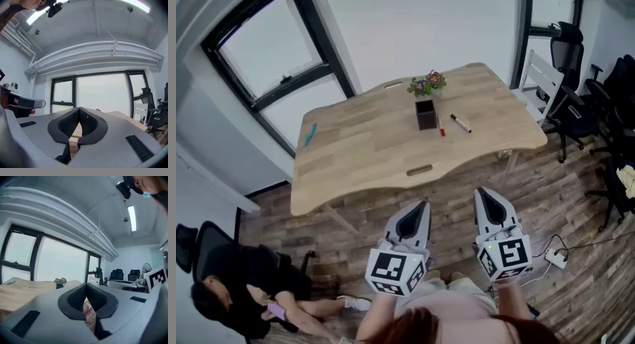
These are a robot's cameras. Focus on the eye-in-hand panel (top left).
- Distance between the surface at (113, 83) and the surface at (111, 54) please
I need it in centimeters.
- 79.9 cm
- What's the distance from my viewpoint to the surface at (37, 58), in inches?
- 57.9 in
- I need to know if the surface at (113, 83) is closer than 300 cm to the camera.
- yes
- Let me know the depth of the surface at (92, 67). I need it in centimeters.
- 123.3 cm
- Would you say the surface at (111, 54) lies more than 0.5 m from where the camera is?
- yes
